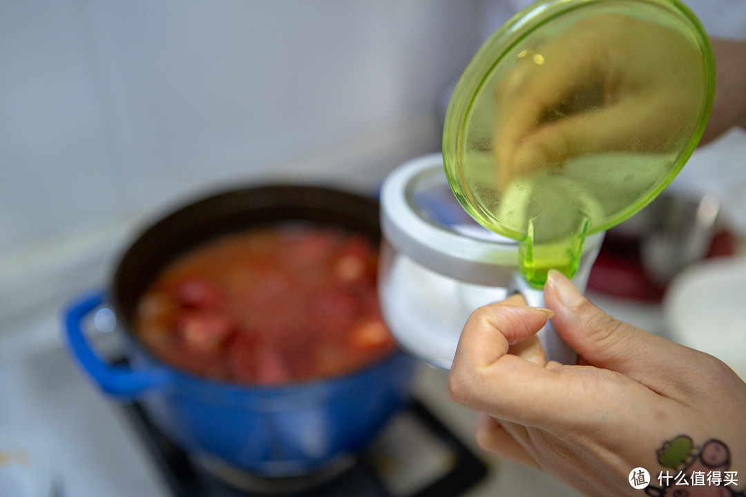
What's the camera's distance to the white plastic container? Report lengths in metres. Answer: About 0.351 m
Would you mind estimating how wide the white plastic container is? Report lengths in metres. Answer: About 0.107 m
